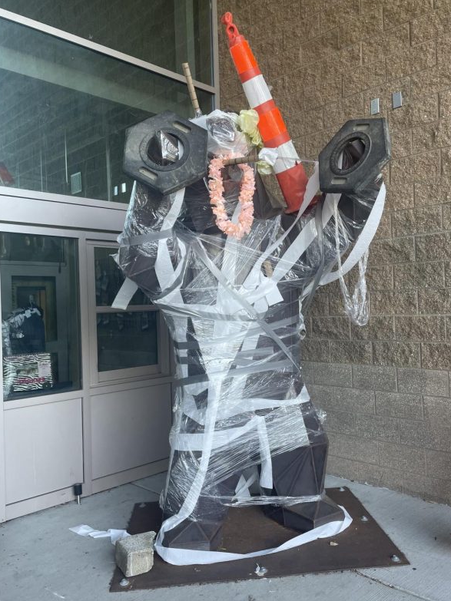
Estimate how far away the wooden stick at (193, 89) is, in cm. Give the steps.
Opposite edges: (184, 62), (198, 116)
Actual size ≈ 27.3 cm
Apparent size = √((198 - 184)² + (116 - 62)²) = 56 px
Focal length ≈ 530 px
Distance = focal length · actual size / apparent size = 530 · 27.3 / 56 = 258.4 cm
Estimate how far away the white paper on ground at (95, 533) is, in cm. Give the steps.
Opposite edges: (69, 528), (128, 535)
Actual size ≈ 31.9 cm
Apparent size = √((128 - 69)² + (535 - 528)²) = 59 px
Distance = focal length · actual size / apparent size = 530 · 31.9 / 59 = 286.6 cm
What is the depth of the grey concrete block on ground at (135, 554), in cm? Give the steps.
Opposite edges: (135, 534), (135, 576)
Actual size ≈ 19.1 cm
Apparent size = 576 - 534 = 42 px
Distance = focal length · actual size / apparent size = 530 · 19.1 / 42 = 241.0 cm
